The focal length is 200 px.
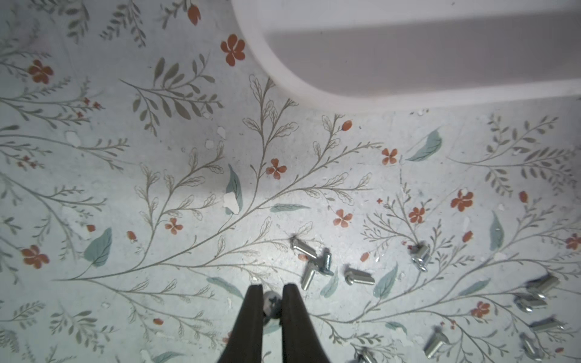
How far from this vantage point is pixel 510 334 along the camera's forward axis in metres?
0.173

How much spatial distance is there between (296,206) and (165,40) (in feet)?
0.447

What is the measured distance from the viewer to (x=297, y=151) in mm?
146

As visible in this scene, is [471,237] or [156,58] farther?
[471,237]

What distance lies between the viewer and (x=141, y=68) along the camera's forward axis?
5.33 inches

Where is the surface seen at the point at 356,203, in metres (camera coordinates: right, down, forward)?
(0.058, 0.016, 0.152)

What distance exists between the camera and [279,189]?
0.151 metres

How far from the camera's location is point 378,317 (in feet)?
0.555

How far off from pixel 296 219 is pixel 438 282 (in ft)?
0.415

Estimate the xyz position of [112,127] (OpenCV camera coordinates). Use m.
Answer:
(-0.114, -0.035, 0.142)

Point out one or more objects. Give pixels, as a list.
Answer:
- storage box (313, 94)

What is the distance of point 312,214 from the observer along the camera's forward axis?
0.504 feet

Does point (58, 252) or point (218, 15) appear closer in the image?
point (218, 15)

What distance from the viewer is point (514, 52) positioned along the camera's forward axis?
13.0 centimetres

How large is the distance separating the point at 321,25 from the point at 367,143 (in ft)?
0.252

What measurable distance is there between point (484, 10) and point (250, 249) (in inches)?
8.34

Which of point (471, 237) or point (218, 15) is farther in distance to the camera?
point (471, 237)

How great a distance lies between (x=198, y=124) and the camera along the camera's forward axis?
0.142 m
